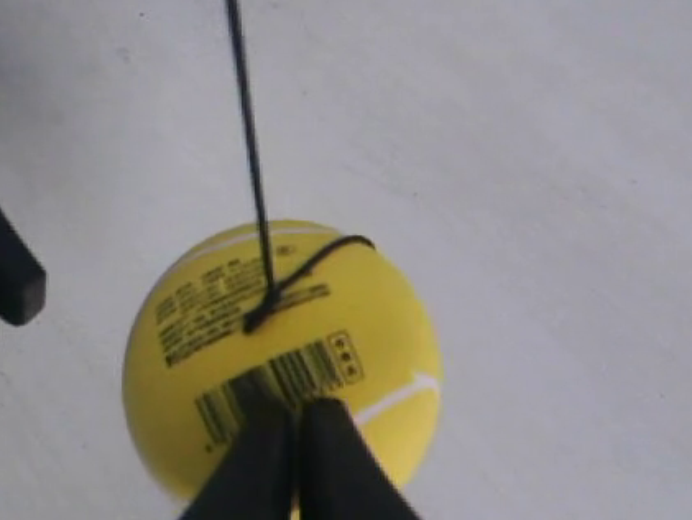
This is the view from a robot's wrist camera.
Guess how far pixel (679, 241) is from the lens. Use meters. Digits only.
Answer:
0.264
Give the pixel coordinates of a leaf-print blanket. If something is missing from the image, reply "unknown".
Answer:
unknown
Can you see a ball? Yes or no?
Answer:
yes
